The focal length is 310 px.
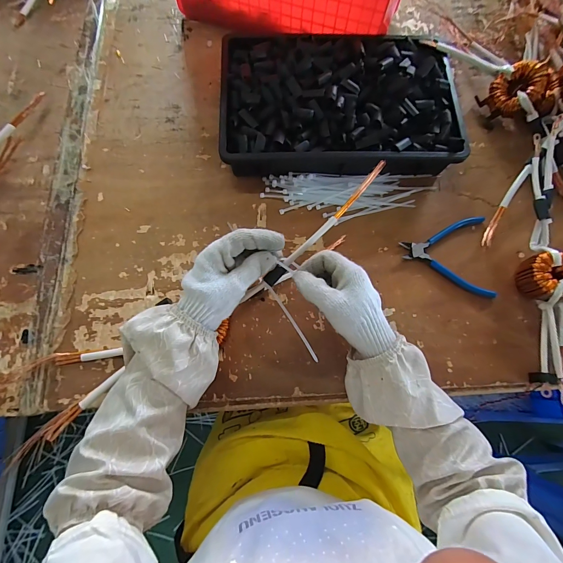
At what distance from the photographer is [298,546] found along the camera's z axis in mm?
248

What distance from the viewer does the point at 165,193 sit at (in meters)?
0.493

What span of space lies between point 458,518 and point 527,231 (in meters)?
0.406

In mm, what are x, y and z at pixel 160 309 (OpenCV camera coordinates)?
(-136, 32, 350)

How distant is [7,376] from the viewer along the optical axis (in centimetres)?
39.9

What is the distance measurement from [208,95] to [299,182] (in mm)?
244

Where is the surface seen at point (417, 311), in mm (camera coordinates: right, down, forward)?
(198, 44, 456)

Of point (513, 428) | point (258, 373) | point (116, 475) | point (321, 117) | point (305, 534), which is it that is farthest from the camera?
point (513, 428)

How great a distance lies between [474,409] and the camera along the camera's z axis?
3.600 feet

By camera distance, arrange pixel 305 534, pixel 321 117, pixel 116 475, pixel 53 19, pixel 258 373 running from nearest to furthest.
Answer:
pixel 305 534 → pixel 116 475 → pixel 258 373 → pixel 321 117 → pixel 53 19

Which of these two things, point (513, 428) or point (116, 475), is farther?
point (513, 428)

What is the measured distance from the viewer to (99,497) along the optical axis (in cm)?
28.5

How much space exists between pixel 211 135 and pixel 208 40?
0.218 metres

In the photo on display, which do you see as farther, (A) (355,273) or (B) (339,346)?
(B) (339,346)

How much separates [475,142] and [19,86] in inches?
31.31

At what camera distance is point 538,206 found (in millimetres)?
466

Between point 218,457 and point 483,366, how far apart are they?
1.341 ft

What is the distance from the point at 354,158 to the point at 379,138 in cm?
4.6

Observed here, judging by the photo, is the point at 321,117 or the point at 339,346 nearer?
the point at 339,346

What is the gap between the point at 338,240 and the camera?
1.565 ft

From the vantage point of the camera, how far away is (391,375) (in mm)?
328

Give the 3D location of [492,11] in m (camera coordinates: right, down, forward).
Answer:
(0.418, -0.535, 0.619)

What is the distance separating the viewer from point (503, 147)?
0.549 meters
